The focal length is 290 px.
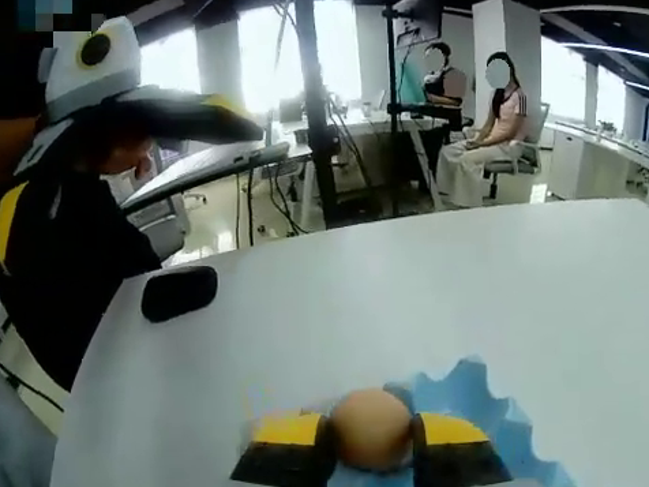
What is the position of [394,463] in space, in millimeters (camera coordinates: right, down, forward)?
(27, 94, 94)

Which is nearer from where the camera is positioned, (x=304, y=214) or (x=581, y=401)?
(x=581, y=401)

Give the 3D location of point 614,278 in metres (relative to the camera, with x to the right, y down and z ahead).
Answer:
(0.334, 0.028, 0.205)

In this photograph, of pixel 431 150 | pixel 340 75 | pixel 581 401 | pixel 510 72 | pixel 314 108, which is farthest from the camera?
pixel 340 75

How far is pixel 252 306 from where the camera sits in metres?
0.27

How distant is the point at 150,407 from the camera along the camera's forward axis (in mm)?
172

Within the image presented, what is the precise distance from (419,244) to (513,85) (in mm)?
1796

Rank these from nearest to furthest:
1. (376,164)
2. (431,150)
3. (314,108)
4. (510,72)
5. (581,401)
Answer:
(581,401) → (314,108) → (510,72) → (431,150) → (376,164)

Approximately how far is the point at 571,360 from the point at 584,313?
0.07 m

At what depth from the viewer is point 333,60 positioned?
3354 mm

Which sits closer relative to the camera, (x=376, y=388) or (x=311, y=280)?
(x=376, y=388)

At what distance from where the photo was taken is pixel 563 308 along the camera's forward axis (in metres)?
0.19

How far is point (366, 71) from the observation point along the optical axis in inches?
136.24

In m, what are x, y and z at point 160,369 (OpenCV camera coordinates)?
(-0.151, 0.103, 0.208)

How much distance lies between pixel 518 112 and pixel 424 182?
832 millimetres

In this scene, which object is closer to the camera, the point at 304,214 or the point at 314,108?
the point at 314,108

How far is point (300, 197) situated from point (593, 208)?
1732 mm

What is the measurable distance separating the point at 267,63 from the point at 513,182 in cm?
329.3

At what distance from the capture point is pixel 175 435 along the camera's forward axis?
0.15 meters

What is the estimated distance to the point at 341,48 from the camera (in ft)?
10.81

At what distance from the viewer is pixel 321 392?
174 mm

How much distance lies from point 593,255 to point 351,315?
0.33 meters

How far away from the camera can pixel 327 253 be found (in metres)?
0.33
